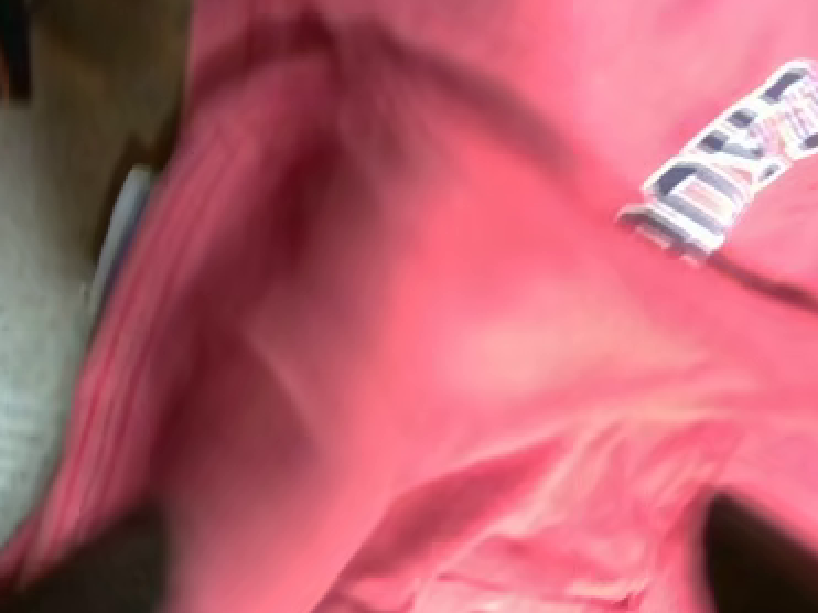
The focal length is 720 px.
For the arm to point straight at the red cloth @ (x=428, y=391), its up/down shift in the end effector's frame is 39 millimetres down.
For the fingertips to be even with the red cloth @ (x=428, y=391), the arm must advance 84 millimetres.
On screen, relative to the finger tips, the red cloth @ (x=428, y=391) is higher.
